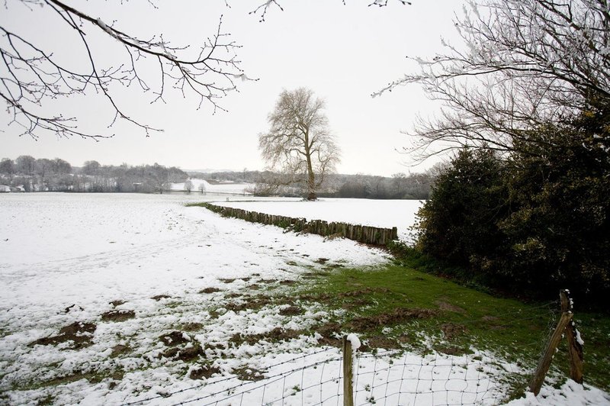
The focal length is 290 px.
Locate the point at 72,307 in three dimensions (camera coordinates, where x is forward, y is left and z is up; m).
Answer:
(5.68, 4.56, -2.04)

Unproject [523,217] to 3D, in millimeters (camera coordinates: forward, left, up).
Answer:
(6562, -4959, -320)

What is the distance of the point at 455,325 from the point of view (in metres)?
5.10

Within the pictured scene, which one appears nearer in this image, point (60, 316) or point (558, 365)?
point (558, 365)

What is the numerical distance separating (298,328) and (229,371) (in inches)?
57.6

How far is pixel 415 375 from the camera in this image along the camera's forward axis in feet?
12.0

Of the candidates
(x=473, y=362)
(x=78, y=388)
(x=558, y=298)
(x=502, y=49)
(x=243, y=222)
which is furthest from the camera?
(x=243, y=222)

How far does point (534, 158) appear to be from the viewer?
5.84m

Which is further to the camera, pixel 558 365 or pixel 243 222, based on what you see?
pixel 243 222

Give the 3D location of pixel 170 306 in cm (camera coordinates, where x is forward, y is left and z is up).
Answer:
(586, 273, -210)

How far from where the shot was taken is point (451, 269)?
8609 millimetres

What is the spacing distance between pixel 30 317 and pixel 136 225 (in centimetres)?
1319

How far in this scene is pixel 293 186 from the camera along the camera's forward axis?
31.8 m

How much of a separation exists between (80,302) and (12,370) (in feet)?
7.94

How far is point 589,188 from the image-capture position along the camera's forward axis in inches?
221

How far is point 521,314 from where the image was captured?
19.1 ft

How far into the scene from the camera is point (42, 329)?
188 inches

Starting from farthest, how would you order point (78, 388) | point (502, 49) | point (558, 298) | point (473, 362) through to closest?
point (558, 298), point (502, 49), point (473, 362), point (78, 388)

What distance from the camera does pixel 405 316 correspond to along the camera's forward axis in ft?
17.7

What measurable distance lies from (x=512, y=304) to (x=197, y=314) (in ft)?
21.8

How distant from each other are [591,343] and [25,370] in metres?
8.30

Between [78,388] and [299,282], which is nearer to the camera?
[78,388]

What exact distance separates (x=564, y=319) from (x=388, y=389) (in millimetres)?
2242
